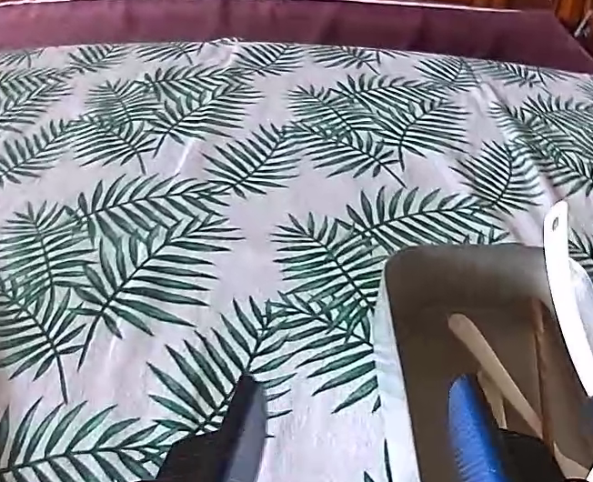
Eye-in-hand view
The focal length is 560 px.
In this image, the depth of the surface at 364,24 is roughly one hundred centimetres.
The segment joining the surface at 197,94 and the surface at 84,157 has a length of fourteen centimetres.
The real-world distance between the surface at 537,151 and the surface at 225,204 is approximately twenty-nine centimetres.
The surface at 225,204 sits forty-one centimetres from the camera.
